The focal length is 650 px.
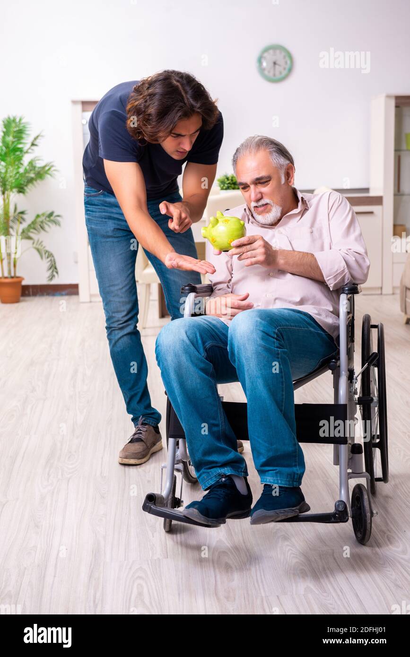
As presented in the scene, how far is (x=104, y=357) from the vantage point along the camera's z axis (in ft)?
11.8

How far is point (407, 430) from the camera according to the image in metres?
2.35

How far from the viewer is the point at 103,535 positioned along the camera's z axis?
1671mm

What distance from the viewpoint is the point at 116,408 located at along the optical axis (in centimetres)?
273

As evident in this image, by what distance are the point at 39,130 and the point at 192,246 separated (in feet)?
13.3

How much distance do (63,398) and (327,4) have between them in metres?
4.39

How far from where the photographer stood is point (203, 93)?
1.81m

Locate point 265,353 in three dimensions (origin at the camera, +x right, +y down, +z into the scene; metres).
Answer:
(0.13, 0.06, 1.45)

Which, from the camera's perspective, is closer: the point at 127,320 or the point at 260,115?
the point at 127,320

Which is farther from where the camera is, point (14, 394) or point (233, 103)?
point (233, 103)

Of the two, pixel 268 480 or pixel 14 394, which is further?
pixel 14 394

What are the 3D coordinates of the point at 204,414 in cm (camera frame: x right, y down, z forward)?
(0, 20, 150)

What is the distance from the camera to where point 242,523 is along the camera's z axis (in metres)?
1.74

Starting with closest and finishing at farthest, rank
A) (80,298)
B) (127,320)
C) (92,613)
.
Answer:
(92,613) → (127,320) → (80,298)

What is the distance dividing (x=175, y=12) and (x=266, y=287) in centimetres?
456

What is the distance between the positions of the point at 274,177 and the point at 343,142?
4.28 metres

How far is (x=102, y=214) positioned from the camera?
6.93ft

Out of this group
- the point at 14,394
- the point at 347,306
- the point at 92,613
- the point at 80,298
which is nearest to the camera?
the point at 92,613

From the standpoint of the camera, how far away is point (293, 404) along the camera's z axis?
1.47 m

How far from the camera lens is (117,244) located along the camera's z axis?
6.93ft

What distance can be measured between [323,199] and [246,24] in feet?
14.3

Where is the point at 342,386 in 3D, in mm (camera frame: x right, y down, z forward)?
(324, 137, 1531)

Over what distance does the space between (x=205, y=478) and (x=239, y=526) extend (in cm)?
30
